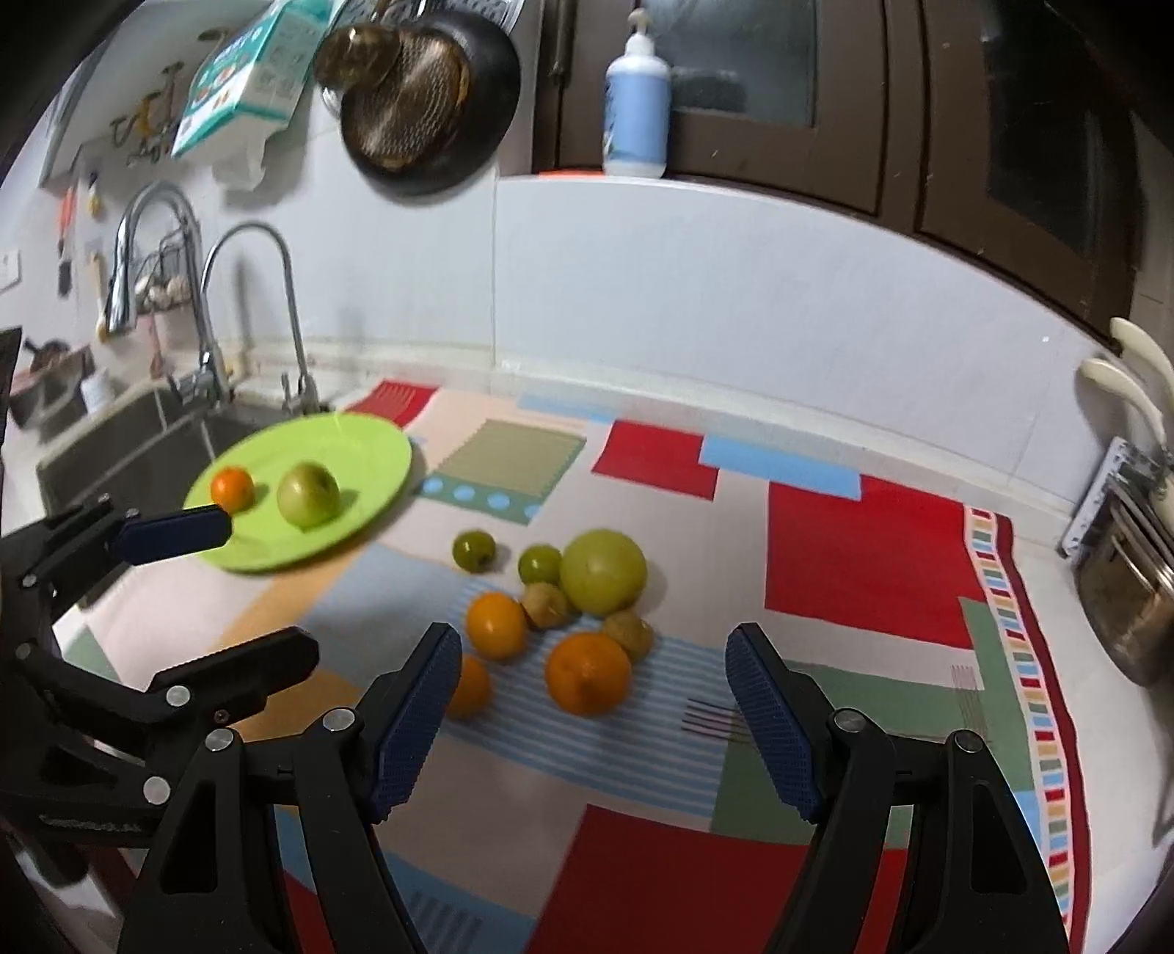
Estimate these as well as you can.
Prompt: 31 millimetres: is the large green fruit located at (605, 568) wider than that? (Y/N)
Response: Y

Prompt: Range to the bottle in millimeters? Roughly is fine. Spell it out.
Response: two hundred ninety-six millimetres

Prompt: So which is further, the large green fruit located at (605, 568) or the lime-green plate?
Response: the lime-green plate

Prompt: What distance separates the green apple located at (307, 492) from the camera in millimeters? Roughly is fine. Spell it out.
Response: two hundred seventy millimetres

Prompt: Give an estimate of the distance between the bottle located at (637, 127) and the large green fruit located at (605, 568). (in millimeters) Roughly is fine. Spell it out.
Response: three hundred seventy-five millimetres

